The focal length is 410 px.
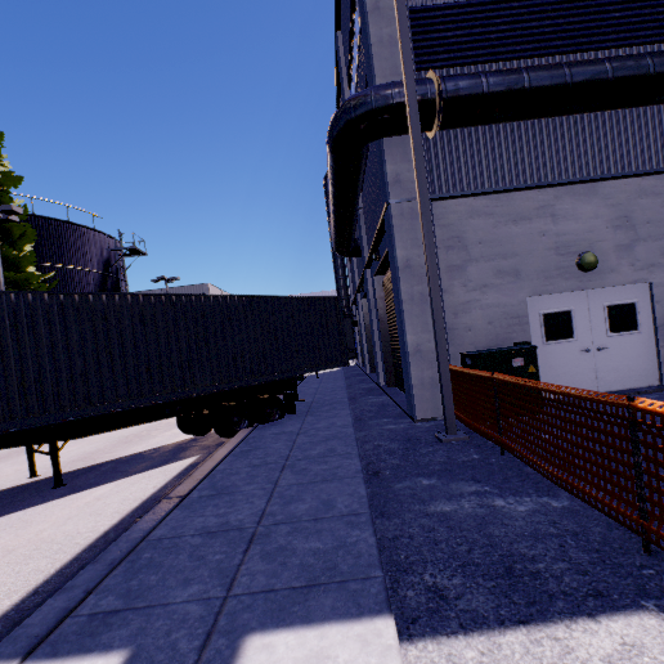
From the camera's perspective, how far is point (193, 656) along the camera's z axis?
254cm

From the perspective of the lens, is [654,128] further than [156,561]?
Yes

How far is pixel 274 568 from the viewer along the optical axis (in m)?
3.49

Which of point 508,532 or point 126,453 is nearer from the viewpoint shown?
point 508,532

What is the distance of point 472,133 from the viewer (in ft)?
32.1

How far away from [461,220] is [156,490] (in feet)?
27.9

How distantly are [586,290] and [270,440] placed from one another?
8.15m

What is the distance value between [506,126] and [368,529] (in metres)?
9.64

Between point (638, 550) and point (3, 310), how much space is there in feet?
31.0

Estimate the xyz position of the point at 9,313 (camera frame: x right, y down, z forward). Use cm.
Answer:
(-562, -31, 739)

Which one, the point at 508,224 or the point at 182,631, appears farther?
the point at 508,224

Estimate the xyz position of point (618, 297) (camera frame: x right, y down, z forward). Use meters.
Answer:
(6.86, -0.80, 9.69)

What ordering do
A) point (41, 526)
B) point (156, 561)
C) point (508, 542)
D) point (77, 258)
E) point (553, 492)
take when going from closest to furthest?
1. point (508, 542)
2. point (156, 561)
3. point (553, 492)
4. point (41, 526)
5. point (77, 258)

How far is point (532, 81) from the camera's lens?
8284mm

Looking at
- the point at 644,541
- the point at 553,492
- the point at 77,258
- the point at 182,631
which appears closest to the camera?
the point at 182,631

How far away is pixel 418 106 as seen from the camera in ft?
27.4

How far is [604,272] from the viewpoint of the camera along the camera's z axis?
9.61m

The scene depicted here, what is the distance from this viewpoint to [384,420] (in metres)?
10.2

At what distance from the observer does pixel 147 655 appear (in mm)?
2611

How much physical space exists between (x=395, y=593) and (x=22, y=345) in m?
7.62

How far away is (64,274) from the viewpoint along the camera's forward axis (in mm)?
27215

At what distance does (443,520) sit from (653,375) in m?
8.49

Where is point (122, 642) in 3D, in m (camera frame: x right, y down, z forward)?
(-1.43, 2.14, 2.78)
